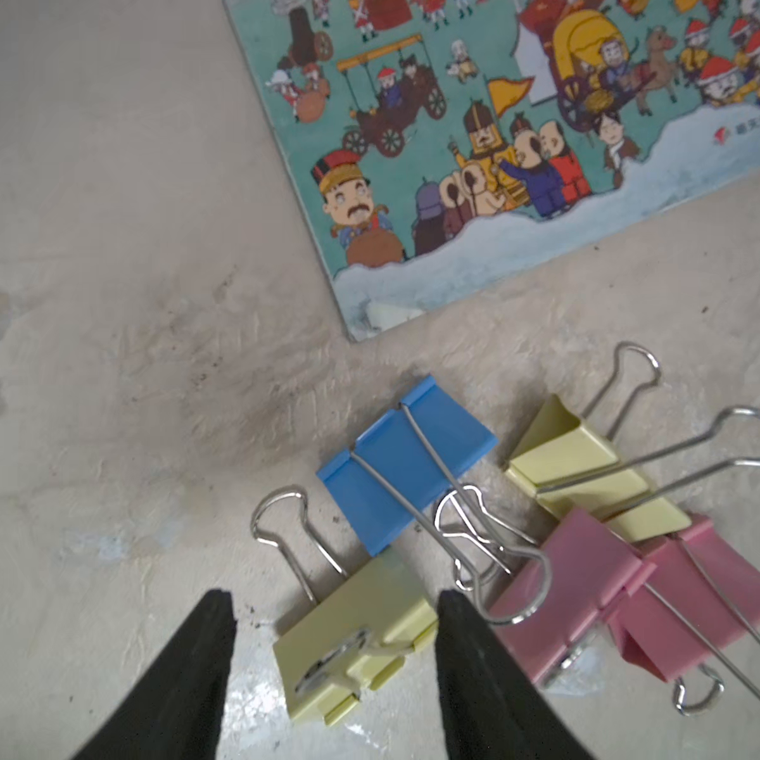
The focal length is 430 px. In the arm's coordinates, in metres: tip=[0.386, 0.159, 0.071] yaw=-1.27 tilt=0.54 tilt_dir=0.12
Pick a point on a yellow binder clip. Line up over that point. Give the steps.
Yellow binder clip: pixel (354, 648)
Going straight down, the gripper lands at: (321, 541)
Error right in the picture ≈ 0.009 m
Error up in the picture ≈ -0.024 m
Picture right, in the arm's axes = (cos(yaw), sin(yaw)) = (cos(-1.27), sin(-1.27)) = (0.296, -0.955)
Picture up, in the arm's axes = (-sin(yaw), cos(yaw)) = (0.955, 0.296)
Move = error right * picture right + error up * picture up = 0.009 * (0.296, -0.955) + (-0.024) * (0.955, 0.296) = (-0.020, -0.016) m
New position = tip + move = (0.386, 0.159) + (-0.020, -0.016) = (0.366, 0.143) m
Length of the move = sqrt((-0.020)^2 + (-0.016)^2) = 0.026 m
Already lined up (within 0.02 m)? 0.026 >= 0.02, so no
